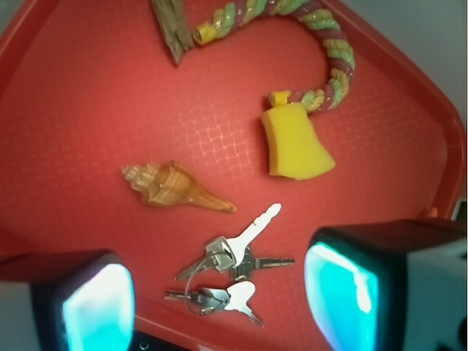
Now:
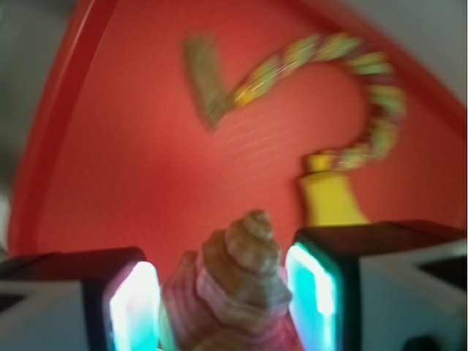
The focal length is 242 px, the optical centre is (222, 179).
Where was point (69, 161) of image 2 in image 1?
[30, 86]
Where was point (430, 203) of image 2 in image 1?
[393, 163]
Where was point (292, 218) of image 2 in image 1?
[258, 164]
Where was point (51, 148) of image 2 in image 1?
[15, 72]
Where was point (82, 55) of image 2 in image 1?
out of view
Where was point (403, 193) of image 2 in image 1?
[366, 149]
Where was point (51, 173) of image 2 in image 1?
[9, 98]
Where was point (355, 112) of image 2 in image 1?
[315, 65]
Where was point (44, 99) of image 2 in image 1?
[18, 23]
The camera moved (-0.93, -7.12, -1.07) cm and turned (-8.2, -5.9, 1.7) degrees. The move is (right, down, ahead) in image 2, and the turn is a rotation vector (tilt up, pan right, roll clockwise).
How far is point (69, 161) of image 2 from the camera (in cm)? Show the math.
Same point in image 1: (30, 86)
Lens distortion: too large to triangulate
Estimated depth ≈ 17.1 cm
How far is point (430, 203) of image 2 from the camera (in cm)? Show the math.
Same point in image 1: (393, 163)
Lens distortion: too large to triangulate
Estimated depth ≈ 20.5 cm
